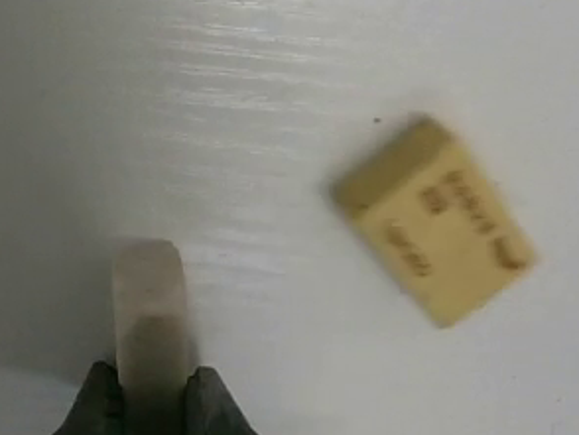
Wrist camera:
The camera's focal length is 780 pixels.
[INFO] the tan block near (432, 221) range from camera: 13.7 centimetres
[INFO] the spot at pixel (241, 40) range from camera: 12.2 centimetres
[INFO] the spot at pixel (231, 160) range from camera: 13.1 centimetres
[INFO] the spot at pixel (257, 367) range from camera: 15.4 centimetres
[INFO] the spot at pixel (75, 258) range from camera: 13.1 centimetres
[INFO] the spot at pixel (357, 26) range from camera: 12.7 centimetres
